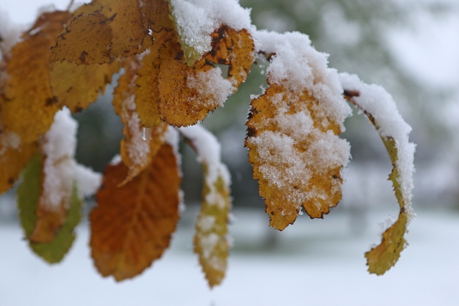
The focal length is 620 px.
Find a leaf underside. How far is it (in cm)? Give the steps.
Pixel: (135, 217)
Edge pixels: (107, 275), (169, 145)
Size in pixels = √((169 - 107)² + (275 - 145)²) = 144 px
Real size ≈ 6.5 cm
Distance = focal length × real size / size in pixels = 620 × 6.5 / 144 = 28.0 cm
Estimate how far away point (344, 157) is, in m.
0.188
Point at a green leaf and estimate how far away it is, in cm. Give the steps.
Pixel: (213, 229)
Edge pixels: (207, 166), (210, 287)
Size in pixels = √((210 - 207)² + (287 - 166)²) = 121 px
Real size ≈ 5.6 cm
Distance = focal length × real size / size in pixels = 620 × 5.6 / 121 = 28.7 cm
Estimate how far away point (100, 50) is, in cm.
18.8
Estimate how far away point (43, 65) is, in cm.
24.6
